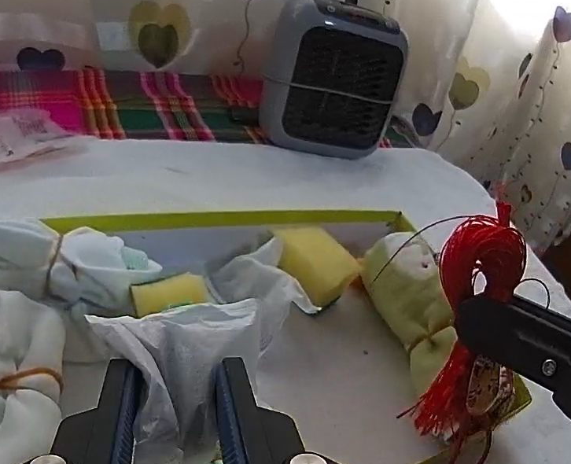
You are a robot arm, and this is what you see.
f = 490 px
What's the camera depth reading for the crumpled white cloth at pixel [186, 351]?

4.9 in.

camera to pixel [46, 360] distance pls

6.0 in.

What's the z-distance of pixel [141, 399] from the camera?

4.4 in.

